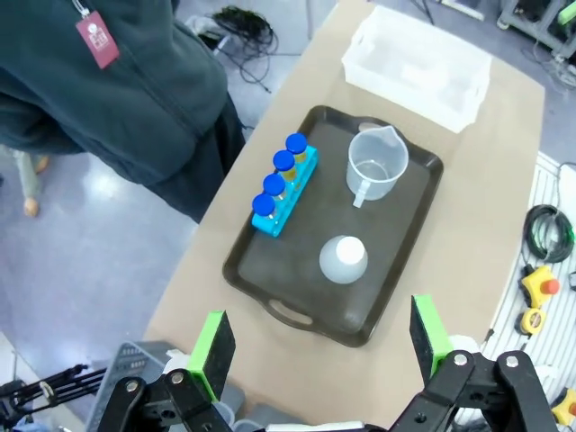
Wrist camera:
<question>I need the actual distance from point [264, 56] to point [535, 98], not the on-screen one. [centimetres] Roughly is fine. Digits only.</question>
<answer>154</answer>
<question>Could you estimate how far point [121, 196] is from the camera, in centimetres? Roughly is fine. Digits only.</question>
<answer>166</answer>
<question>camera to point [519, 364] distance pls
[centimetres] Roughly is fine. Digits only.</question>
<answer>8</answer>
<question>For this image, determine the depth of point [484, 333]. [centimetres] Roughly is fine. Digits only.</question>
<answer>53</answer>
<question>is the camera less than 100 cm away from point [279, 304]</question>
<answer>yes</answer>
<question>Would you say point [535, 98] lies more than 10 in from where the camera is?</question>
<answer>yes</answer>
